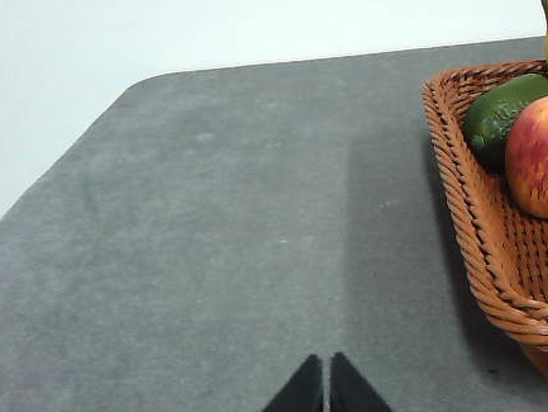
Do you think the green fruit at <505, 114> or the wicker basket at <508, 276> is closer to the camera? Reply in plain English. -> Between the green fruit at <505, 114> and the wicker basket at <508, 276>, the lens is nearest to the wicker basket.
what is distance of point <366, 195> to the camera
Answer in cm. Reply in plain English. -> Point <366, 195> lies at roughly 41.3 cm from the camera.
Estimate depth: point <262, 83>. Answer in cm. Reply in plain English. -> The camera sees point <262, 83> at a depth of 68.4 cm.
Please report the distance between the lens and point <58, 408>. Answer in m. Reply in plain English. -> The distance from the camera to point <58, 408> is 0.284 m.
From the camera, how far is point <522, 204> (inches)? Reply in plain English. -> Point <522, 204> has a depth from the camera of 13.0 in.
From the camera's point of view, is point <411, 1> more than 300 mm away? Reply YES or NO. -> YES
